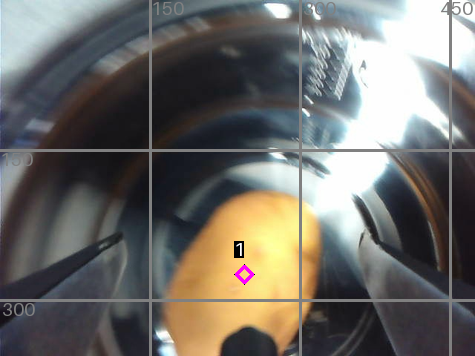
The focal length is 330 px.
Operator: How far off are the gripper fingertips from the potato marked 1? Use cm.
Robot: Roughly 1.3 cm.
